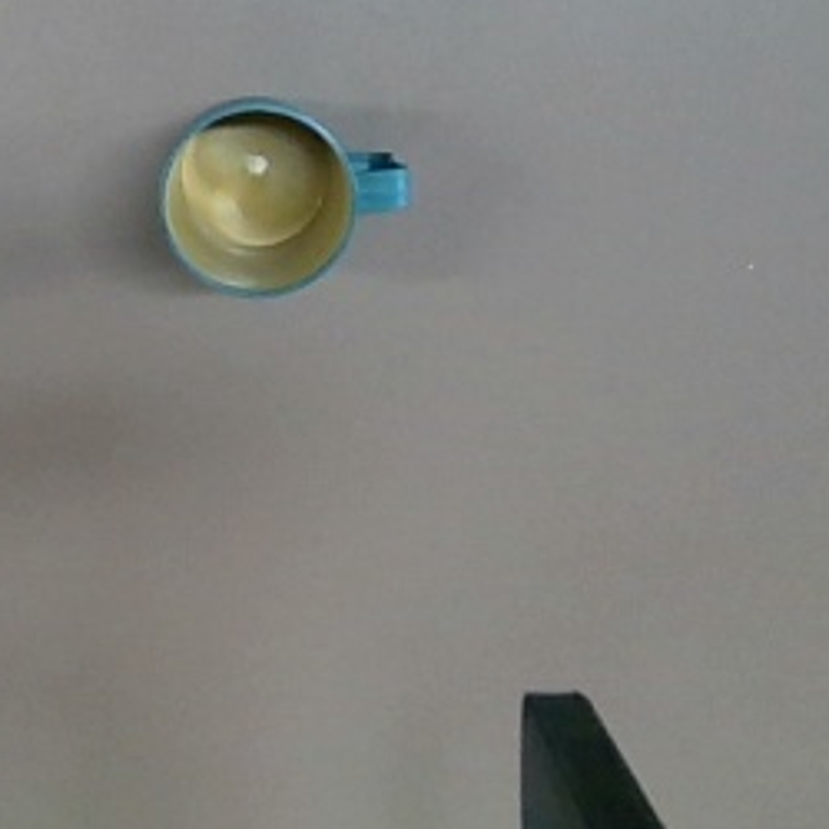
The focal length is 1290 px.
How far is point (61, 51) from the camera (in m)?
0.616
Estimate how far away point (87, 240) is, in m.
0.633
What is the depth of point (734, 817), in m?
0.684
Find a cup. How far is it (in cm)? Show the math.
Pixel: (263, 190)
Endpoints: (171, 156), (346, 243)
Apparent size = √((346 − 171)² + (243 − 156)²) = 195 px
Actual size ≈ 9.6 cm
Depth = focal length × actual size / apparent size = 1290 × 9.6 / 195 = 63.5 cm
